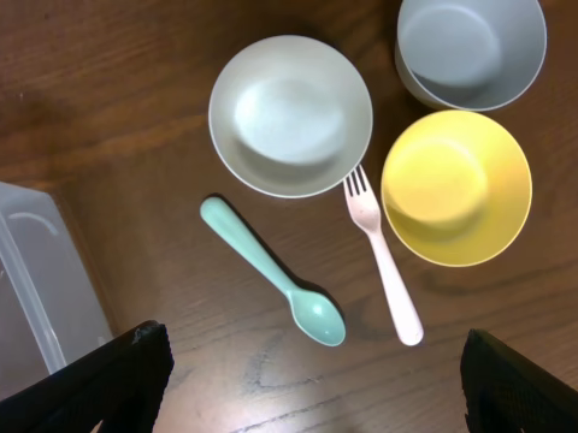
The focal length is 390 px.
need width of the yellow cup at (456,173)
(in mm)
Somewhere near 118 mm.
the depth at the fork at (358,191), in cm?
33.3 cm, roughly.
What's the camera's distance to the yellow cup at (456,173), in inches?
Estimated at 13.3 in.
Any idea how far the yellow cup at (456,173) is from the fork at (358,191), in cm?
About 8.8 cm apart.
